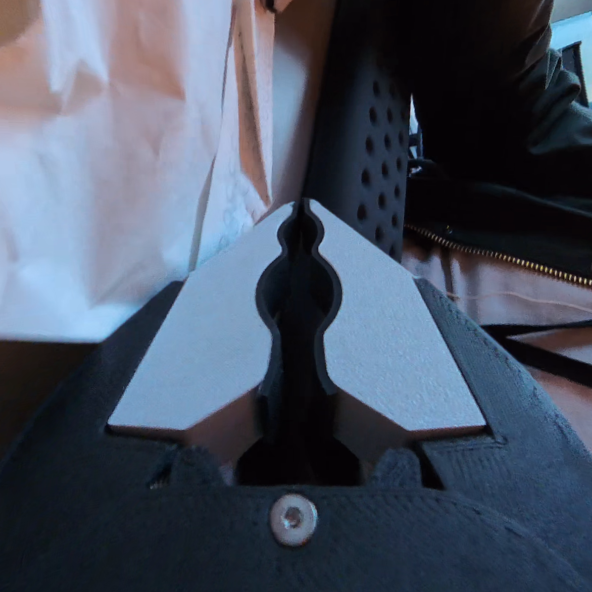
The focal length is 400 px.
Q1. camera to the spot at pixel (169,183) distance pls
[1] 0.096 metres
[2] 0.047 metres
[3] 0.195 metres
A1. 1

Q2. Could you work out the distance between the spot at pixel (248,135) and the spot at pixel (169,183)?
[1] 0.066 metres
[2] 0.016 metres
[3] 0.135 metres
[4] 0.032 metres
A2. 1

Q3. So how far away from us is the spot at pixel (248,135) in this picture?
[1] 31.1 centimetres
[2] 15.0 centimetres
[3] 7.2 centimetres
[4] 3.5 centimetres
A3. 2

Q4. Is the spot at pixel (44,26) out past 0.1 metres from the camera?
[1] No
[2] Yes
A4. 1

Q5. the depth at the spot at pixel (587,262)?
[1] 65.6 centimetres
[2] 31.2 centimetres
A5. 2

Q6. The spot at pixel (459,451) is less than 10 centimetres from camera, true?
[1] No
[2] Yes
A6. 2

